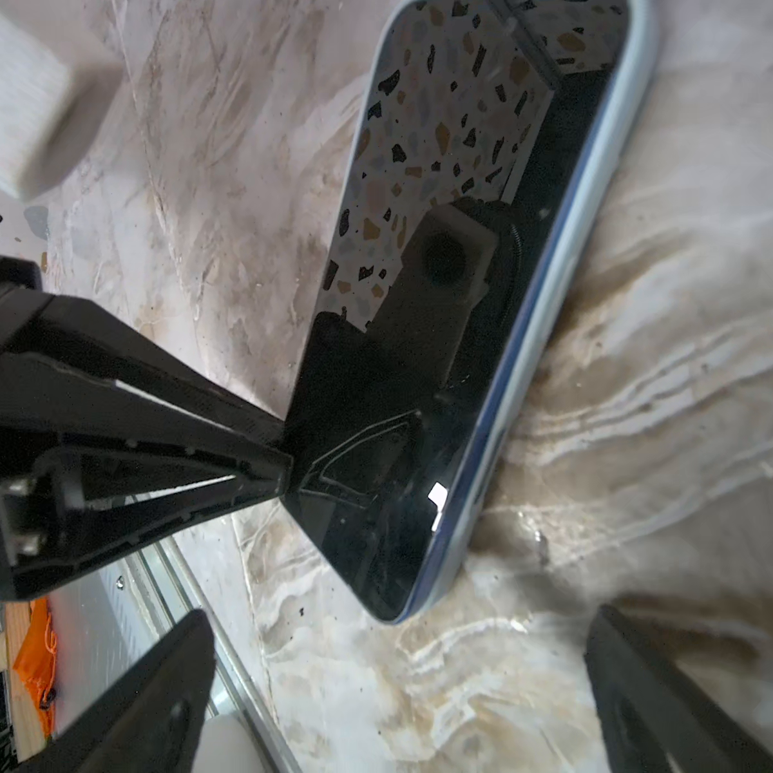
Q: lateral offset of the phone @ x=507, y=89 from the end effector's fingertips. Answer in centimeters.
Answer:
right 2.4 centimeters
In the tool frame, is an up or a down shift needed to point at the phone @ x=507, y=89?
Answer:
up
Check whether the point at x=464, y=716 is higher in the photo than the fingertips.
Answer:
no
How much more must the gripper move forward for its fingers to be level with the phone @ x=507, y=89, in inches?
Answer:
2.0 inches
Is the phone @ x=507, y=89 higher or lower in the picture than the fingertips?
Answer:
higher
